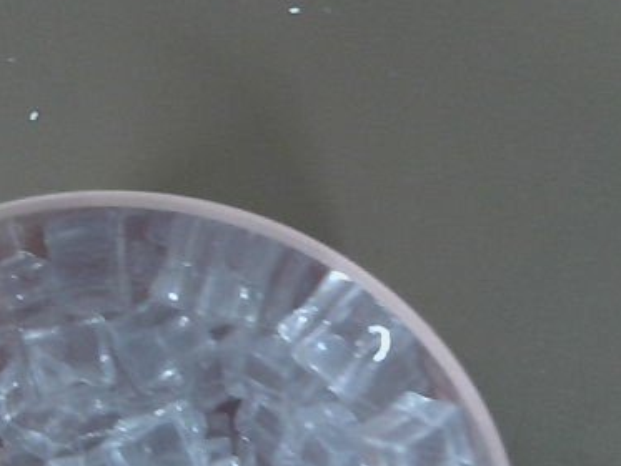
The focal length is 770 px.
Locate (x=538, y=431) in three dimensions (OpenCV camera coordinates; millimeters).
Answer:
(81, 71, 279)

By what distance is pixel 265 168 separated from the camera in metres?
0.259

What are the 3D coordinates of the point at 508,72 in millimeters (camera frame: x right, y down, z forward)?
(64, -52, 254)

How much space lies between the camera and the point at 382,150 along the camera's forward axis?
25.8 cm

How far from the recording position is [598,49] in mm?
253

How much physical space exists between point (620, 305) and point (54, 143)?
0.654ft

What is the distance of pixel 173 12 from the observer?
0.248 meters

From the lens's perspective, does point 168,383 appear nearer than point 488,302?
Yes

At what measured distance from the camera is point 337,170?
0.851ft

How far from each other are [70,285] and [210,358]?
1.94 inches

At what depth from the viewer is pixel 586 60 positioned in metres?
0.254

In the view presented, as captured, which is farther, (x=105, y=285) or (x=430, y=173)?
(x=430, y=173)

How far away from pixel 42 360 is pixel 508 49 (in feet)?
0.580

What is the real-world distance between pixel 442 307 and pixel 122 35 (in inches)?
5.52

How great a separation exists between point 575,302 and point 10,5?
212mm

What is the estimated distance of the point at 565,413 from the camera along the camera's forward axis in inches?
10.94

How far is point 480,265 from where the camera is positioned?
26.7 cm

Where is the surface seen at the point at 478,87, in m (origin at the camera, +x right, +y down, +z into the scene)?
(0.054, -0.047, 0.255)

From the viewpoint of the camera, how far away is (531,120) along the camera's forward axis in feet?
0.845

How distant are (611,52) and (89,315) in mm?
185

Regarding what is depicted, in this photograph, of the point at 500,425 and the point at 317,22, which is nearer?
the point at 317,22
